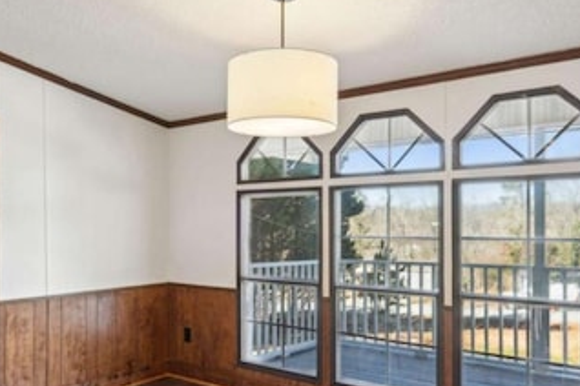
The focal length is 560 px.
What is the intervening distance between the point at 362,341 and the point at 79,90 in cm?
308

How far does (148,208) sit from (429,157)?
8.82ft

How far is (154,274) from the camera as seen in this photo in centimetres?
527

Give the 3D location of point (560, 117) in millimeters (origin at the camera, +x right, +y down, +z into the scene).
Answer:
(1641, -455, 3538)

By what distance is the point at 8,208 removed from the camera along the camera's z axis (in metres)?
4.04

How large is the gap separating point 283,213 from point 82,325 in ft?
6.34

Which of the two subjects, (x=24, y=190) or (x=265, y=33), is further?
(x=24, y=190)

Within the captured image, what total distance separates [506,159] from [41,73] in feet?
11.4

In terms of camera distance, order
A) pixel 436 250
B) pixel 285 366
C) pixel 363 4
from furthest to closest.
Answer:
1. pixel 285 366
2. pixel 436 250
3. pixel 363 4

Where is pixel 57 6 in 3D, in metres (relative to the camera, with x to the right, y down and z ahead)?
(-1.40, -1.12, 3.33)

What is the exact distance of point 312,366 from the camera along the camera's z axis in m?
4.57

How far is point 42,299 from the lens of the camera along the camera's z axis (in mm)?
4251

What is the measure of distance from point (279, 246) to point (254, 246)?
0.27 metres

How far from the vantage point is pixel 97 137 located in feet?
15.7

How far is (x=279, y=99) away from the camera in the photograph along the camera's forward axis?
7.95 feet

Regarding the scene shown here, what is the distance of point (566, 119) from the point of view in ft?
11.5

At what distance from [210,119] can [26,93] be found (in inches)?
62.0

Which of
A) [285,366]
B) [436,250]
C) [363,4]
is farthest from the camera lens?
[285,366]

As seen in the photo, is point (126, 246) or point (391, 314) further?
point (126, 246)

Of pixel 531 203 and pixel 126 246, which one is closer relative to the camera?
pixel 531 203

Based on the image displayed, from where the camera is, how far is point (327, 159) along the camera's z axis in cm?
440

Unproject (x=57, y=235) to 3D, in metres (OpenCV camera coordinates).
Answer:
(-1.89, 0.35, 4.40)

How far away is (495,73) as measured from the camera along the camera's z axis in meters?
3.74
